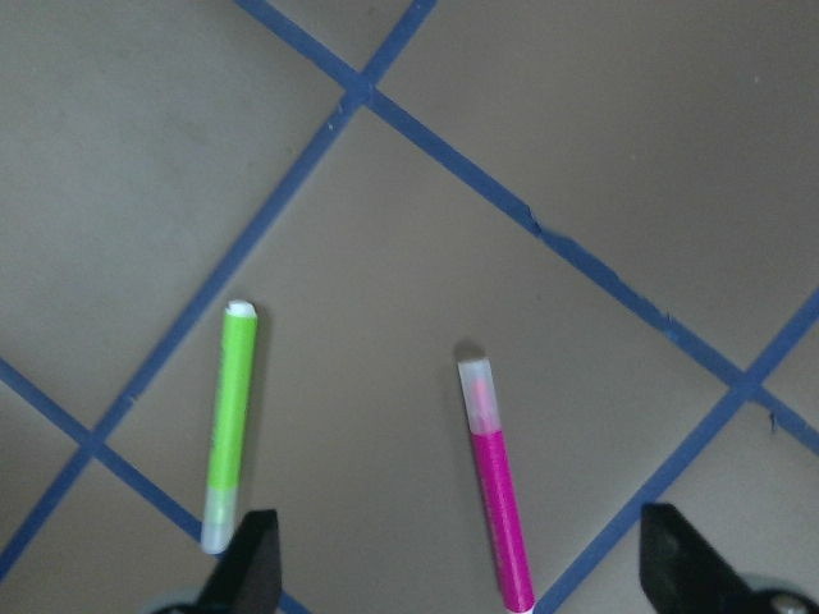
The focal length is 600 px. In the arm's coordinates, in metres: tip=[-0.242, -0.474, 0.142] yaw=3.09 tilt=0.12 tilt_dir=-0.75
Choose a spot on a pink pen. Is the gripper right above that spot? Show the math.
Pink pen: at (476, 371)
Going straight down, the gripper lands at: (462, 410)
Gap right in the picture ≈ 0.008 m
Gap up in the picture ≈ 0.020 m
Picture right, in the arm's axes = (cos(yaw), sin(yaw)) = (cos(3.09), sin(3.09)) = (-0.999, 0.052)
Picture up, in the arm's axes = (-sin(yaw), cos(yaw)) = (-0.052, -0.999)
Move = gap right × picture right + gap up × picture up = 0.008 × (-0.999, 0.052) + 0.020 × (-0.052, -0.999) = (-0.009, -0.020) m
Goal = tip + move = (-0.242, -0.474) + (-0.009, -0.020) = (-0.251, -0.494) m
Distance to move = √((-0.009)² + (-0.020)²) = 0.022 m
Lined up (within 0.02 m)? 0.022 ≥ 0.02, so no
